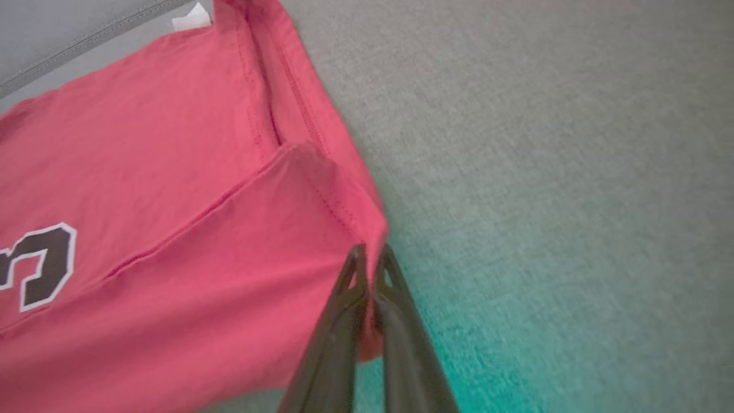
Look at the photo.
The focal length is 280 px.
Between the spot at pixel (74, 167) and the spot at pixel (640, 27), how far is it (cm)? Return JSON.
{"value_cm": 33.6}

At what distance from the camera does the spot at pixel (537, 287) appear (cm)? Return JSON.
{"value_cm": 10.5}

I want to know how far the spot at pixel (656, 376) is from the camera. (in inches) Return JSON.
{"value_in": 3.6}

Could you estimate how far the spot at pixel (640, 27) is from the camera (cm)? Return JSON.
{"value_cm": 15.3}

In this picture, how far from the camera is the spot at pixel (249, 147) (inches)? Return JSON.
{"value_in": 5.5}

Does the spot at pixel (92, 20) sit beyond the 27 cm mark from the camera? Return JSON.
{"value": true}

